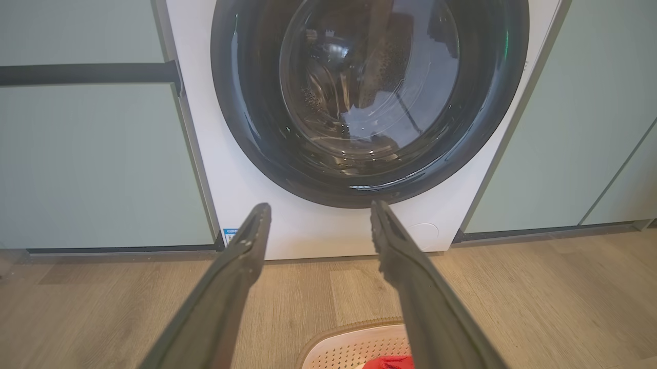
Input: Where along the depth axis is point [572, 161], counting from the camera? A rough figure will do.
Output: About 60cm
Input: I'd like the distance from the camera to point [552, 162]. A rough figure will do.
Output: About 59cm
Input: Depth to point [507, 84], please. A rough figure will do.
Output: About 40cm
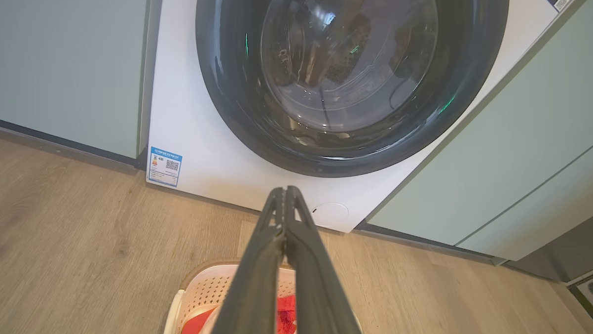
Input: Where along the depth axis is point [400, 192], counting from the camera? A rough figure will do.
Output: About 68cm
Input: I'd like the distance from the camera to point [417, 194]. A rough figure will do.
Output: About 69cm
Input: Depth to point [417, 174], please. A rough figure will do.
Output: About 63cm
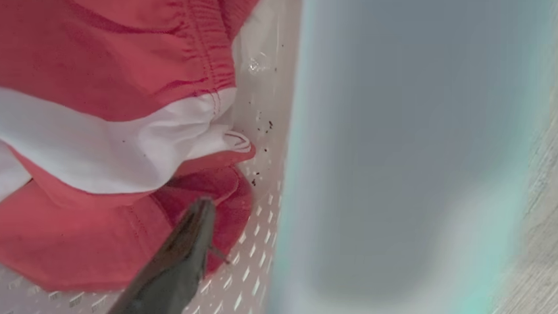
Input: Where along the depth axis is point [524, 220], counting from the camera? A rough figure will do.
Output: About 19cm
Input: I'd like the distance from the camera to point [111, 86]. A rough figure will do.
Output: About 13cm
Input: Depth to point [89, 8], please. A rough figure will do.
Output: About 12cm
